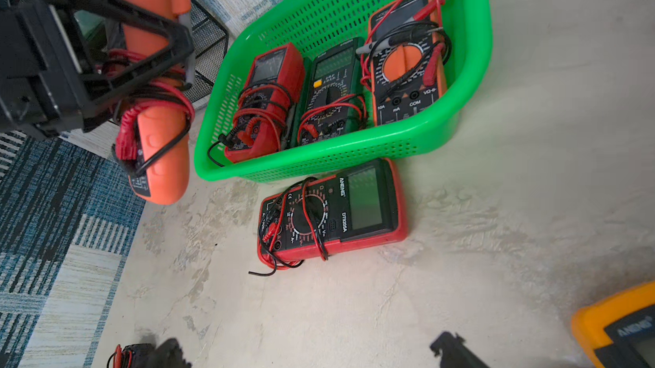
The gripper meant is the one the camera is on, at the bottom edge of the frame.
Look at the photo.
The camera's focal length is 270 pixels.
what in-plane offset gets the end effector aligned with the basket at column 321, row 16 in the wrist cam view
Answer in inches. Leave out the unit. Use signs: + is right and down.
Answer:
+0.5, -5.8
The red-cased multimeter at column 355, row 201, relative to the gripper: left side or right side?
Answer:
right
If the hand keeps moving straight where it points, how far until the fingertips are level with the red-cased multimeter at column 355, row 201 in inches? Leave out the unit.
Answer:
7.8
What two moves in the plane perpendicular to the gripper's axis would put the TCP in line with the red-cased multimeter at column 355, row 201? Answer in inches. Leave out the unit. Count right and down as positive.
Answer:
+1.9, +1.5
